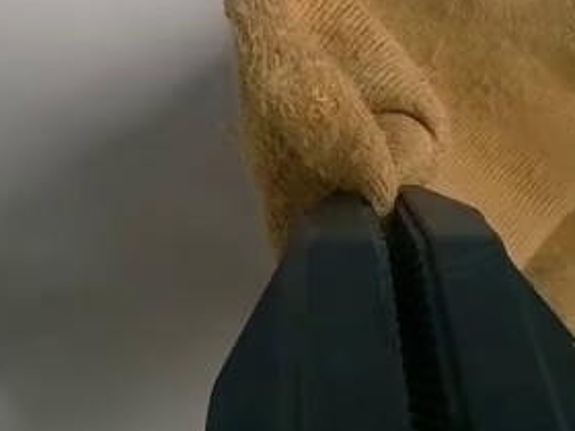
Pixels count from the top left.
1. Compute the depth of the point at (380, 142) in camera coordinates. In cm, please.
The depth is 9.5 cm.
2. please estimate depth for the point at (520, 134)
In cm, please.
Roughly 17.2 cm.
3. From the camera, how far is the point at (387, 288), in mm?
Close to 74 mm.
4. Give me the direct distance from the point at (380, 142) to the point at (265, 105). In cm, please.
About 1.5 cm apart.
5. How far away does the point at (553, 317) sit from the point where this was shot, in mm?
The depth is 72 mm.
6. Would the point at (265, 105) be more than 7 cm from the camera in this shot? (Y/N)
Y
